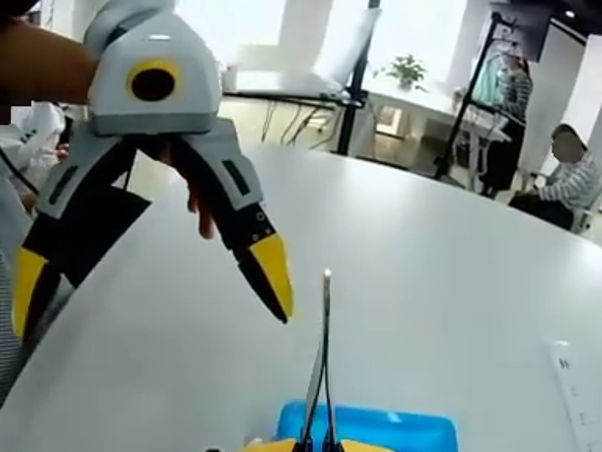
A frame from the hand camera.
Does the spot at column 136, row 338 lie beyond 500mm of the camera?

no

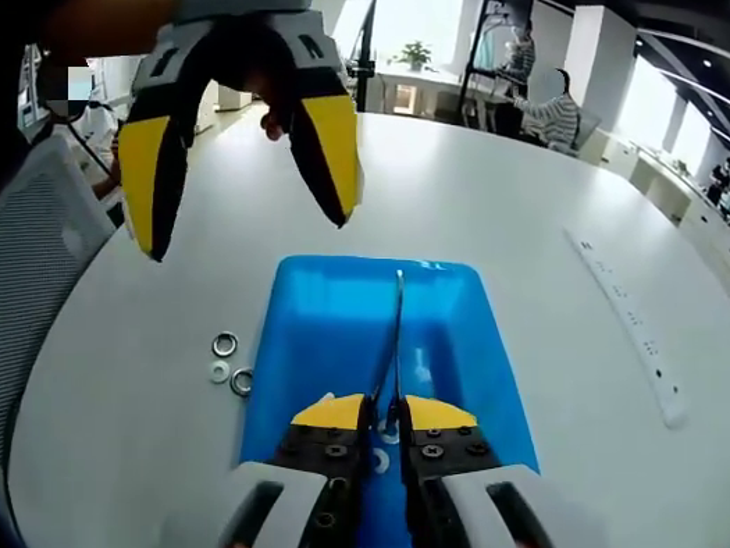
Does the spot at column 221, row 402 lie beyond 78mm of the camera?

yes

